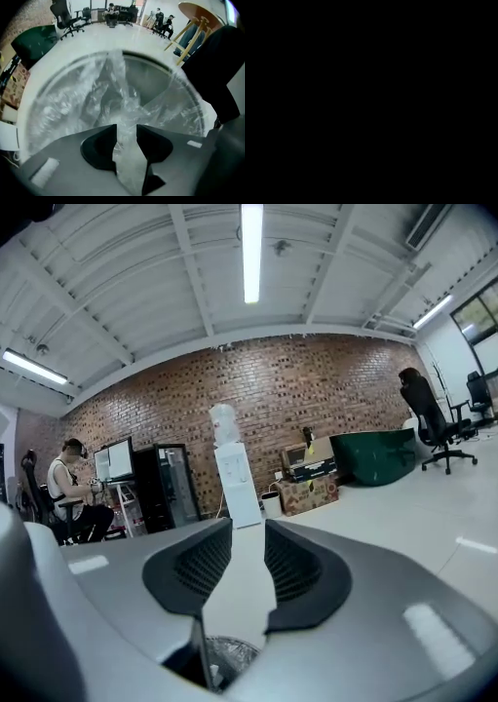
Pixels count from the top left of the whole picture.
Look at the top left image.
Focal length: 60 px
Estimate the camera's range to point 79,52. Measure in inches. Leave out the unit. 17.1
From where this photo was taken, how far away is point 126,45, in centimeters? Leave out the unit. 61.4
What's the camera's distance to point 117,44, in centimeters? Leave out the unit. 58.8
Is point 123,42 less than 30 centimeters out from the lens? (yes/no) no
